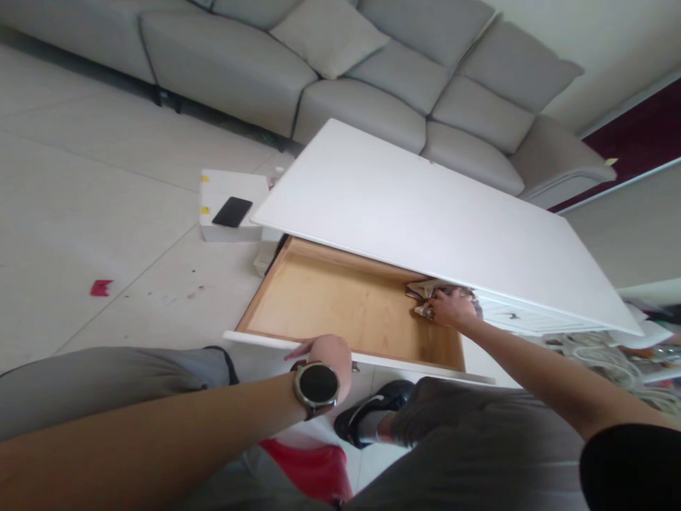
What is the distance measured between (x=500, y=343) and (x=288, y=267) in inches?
18.55

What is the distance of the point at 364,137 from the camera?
757 millimetres

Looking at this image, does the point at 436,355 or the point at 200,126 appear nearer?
the point at 436,355

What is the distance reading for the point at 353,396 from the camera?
0.686 meters

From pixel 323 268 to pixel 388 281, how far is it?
19.7 cm

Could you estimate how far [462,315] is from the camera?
1.495 feet

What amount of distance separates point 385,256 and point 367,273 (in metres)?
0.081

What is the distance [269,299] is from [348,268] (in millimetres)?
225

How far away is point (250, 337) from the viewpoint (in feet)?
1.081

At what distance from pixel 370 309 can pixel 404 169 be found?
0.613m

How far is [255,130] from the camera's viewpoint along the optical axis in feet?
3.847

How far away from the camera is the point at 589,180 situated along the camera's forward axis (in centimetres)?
98.1

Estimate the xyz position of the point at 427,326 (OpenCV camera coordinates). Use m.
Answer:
(0.250, 0.268, 0.616)

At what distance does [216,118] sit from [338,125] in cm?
78.6

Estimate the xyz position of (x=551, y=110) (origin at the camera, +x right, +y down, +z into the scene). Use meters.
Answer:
(1.161, -1.051, 1.199)

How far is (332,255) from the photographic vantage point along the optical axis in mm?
592

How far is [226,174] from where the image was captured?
2.730 feet

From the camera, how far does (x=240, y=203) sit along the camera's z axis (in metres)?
0.754

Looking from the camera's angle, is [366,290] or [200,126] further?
[200,126]

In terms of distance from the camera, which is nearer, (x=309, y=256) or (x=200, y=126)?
(x=309, y=256)

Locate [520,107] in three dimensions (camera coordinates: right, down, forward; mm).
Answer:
(1019, -1100, 1235)
